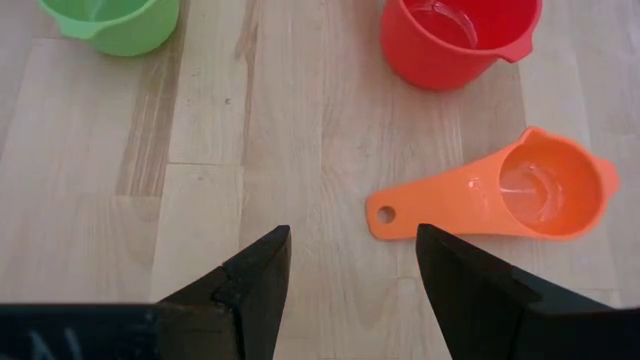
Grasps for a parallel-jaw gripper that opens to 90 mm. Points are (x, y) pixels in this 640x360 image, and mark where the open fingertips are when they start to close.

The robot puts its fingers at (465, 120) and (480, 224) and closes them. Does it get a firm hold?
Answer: No

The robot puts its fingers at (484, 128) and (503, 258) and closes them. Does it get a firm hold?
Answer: Yes

